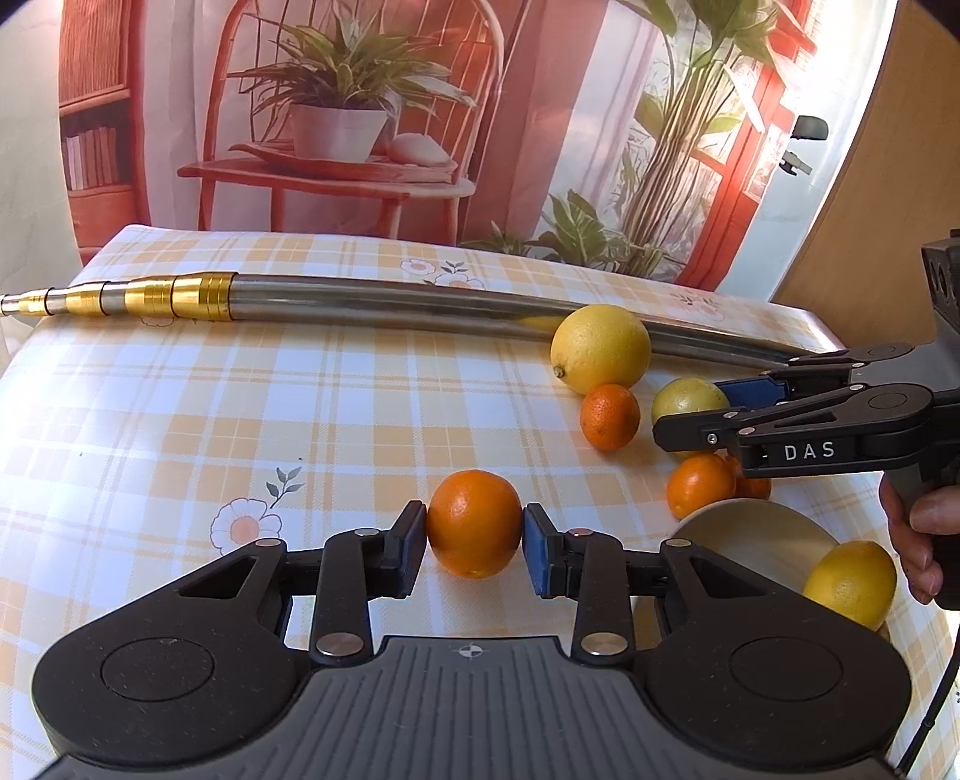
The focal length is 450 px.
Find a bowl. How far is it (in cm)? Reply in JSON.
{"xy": [768, 537], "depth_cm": 19.6}
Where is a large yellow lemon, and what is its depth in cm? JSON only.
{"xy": [601, 345], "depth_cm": 23.5}
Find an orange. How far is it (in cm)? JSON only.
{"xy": [474, 513], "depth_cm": 13.9}
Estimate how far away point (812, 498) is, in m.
0.250
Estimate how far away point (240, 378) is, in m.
0.218
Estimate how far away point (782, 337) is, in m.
0.425
